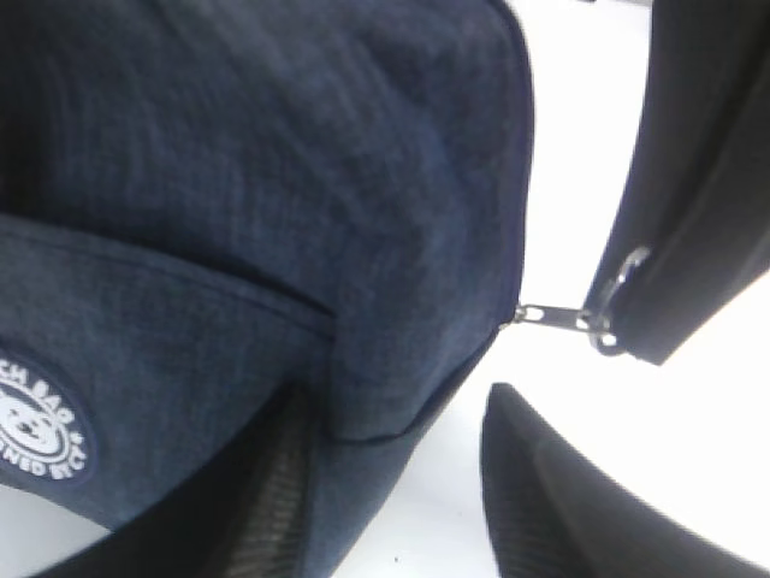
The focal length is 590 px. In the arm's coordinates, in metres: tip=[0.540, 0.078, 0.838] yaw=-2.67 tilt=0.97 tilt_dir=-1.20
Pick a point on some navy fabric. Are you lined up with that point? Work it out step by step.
Navy fabric: at (262, 195)
Going straight down, the gripper lands at: (398, 444)
Offset right in the image ~ -0.029 m
Offset up in the image ~ 0.027 m
Image right, in the arm's axes = (cos(yaw), sin(yaw)) = (cos(-2.67), sin(-2.67)) = (-0.891, -0.454)
Image up, in the arm's axes = (-sin(yaw), cos(yaw)) = (0.454, -0.891)
Move = offset right * image right + offset up * image up = -0.029 * (-0.891, -0.454) + 0.027 * (0.454, -0.891) = (0.038, -0.011) m
Target = tip + move = (0.540, 0.078) + (0.038, -0.011) = (0.578, 0.067) m
Distance to move = sqrt(0.038**2 + (-0.011)**2) = 0.040 m
Lined up (within 0.02 m)? 0.040 >= 0.02, so no
